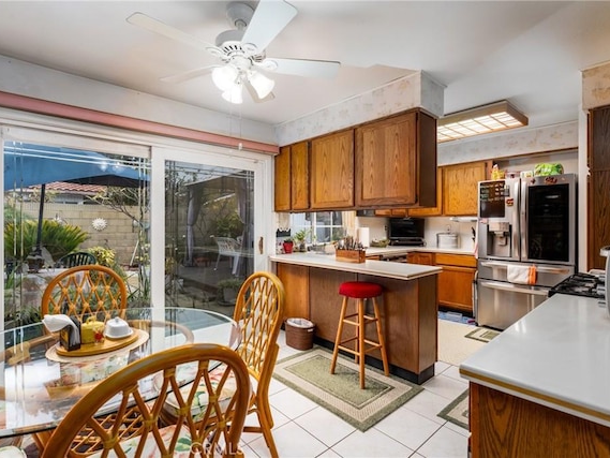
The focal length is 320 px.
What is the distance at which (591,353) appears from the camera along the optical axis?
1014 millimetres

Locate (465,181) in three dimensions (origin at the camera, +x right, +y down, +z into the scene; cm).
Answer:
(228, -67, 456)

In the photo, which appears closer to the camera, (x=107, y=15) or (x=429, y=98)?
(x=107, y=15)

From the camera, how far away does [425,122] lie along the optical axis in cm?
264

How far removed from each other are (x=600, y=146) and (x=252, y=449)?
3077mm

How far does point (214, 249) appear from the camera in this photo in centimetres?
346

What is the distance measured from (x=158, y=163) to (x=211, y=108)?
31.4 inches

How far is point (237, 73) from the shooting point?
1.83 metres

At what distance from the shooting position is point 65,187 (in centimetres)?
256

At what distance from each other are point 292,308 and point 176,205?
165cm

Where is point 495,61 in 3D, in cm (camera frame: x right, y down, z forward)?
(138, -121, 232)

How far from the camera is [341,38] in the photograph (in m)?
1.99

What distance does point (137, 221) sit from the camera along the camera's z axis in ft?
9.64

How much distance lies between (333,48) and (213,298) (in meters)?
2.66

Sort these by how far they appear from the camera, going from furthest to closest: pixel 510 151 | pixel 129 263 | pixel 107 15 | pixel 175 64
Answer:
pixel 510 151 > pixel 129 263 > pixel 175 64 > pixel 107 15

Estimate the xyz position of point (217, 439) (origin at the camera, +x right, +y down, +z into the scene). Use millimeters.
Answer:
(-251, 599, 912)

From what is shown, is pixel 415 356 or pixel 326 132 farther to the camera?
pixel 326 132

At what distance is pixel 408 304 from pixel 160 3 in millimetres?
2562

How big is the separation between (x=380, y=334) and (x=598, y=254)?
1.70 m

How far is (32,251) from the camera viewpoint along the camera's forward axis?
2419 millimetres

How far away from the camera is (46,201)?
247 cm

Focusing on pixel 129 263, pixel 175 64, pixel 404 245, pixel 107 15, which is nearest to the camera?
pixel 107 15

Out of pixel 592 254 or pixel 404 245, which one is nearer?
pixel 592 254
